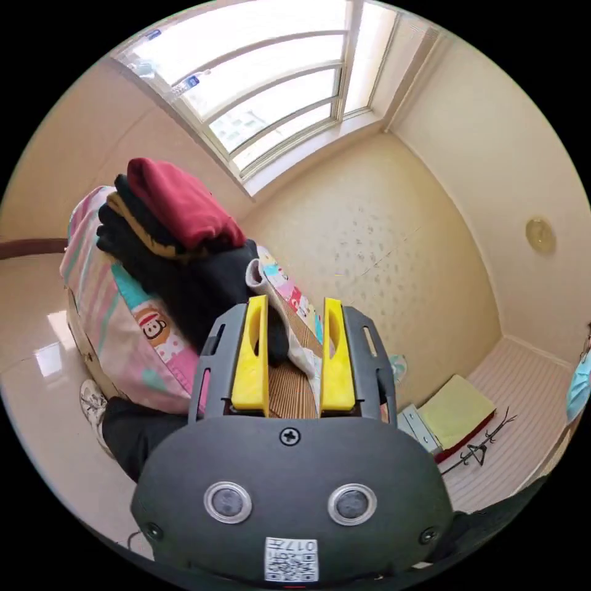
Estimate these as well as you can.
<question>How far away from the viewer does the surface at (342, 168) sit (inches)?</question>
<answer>around 72.8 in</answer>
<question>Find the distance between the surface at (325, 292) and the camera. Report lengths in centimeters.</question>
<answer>around 212.1 cm</answer>
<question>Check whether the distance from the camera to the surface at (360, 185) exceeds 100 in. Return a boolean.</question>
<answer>false</answer>
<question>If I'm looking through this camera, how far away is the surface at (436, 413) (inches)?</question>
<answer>around 74.7 in</answer>
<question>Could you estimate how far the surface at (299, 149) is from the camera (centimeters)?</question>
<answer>around 146.6 cm</answer>
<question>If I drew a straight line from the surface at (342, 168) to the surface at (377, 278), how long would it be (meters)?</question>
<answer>around 1.520 m</answer>
